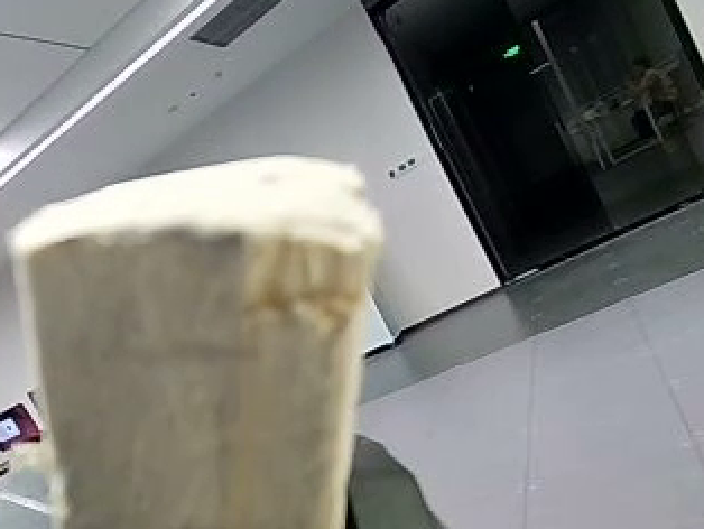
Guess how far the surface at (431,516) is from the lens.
around 70 mm
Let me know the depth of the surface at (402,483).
around 73 mm
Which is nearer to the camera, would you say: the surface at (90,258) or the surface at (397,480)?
the surface at (90,258)
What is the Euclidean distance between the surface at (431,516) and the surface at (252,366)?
around 29 mm
